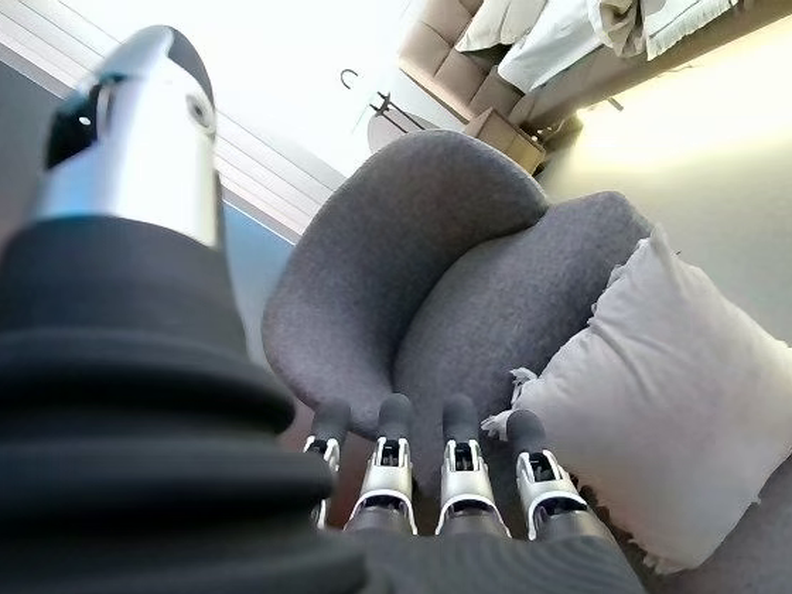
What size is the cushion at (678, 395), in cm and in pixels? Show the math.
True span: about 33.5 cm
Edge pixels: (597, 495), (745, 314)
Apparent span = sqrt((745 - 597)^2 + (495 - 314)^2) = 234 px
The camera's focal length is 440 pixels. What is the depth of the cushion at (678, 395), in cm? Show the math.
Distance from the camera = focal length * true span / apparent span = 440 * 33.5 / 234 = 63.0 cm
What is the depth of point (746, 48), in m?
1.140
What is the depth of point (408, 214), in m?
1.172
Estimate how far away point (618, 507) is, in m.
0.671
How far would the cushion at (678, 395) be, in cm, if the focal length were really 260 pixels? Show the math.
Distance from the camera = focal length * true span / apparent span = 260 * 33.5 / 234 = 37.2 cm
